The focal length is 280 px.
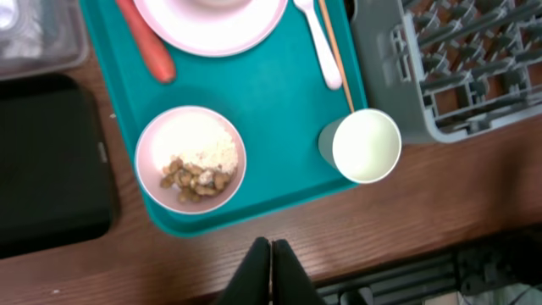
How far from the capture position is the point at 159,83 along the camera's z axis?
0.336 m

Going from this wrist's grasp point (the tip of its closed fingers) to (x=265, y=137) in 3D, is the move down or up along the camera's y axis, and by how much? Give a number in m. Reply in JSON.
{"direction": "up", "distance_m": 0.054}

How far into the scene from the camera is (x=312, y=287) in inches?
2.42

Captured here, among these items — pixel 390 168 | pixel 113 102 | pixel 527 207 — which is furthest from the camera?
pixel 527 207

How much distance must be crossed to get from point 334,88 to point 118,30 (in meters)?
0.273

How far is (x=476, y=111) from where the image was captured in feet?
1.185

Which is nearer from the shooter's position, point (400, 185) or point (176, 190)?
point (176, 190)

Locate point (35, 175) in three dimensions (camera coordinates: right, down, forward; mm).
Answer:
(-285, 27, 328)

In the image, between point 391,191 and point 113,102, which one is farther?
point 391,191

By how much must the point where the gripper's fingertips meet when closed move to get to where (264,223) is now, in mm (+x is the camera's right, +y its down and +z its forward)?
(-9, 60, 274)

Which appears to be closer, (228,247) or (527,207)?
(228,247)

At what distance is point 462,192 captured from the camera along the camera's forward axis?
15.76 inches

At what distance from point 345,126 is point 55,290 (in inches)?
16.13

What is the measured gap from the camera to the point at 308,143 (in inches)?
14.35

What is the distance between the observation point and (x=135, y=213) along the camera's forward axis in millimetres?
347

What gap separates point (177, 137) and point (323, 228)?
227 millimetres

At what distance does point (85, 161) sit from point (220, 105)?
178 millimetres

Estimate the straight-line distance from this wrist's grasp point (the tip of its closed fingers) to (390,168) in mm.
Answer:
234

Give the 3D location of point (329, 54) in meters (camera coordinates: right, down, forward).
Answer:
(0.074, -0.126, 0.351)

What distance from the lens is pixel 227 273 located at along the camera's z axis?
368 millimetres

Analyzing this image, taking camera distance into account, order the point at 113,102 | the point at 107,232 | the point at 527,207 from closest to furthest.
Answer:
the point at 113,102 → the point at 107,232 → the point at 527,207

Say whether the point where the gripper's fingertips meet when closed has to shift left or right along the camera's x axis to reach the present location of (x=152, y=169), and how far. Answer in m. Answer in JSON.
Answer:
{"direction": "left", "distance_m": 0.138}

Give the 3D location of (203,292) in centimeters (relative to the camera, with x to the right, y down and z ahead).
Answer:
(-9.1, 18.6, 36.6)

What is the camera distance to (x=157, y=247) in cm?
35.4

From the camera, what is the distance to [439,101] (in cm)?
37.7

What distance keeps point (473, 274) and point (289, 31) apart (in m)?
0.430

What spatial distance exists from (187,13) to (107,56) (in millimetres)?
107
